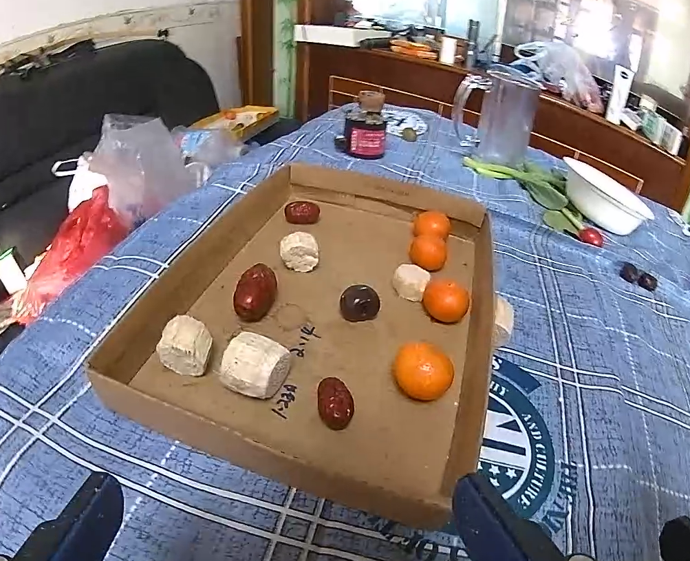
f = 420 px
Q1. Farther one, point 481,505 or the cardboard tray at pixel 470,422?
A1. cardboard tray at pixel 470,422

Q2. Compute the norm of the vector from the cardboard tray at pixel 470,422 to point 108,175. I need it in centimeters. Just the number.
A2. 80.5

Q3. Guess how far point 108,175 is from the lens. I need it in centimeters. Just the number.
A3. 73.6

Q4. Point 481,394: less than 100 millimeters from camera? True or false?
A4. false

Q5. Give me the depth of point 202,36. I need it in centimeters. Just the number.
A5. 142.2

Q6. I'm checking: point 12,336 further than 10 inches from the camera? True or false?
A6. true

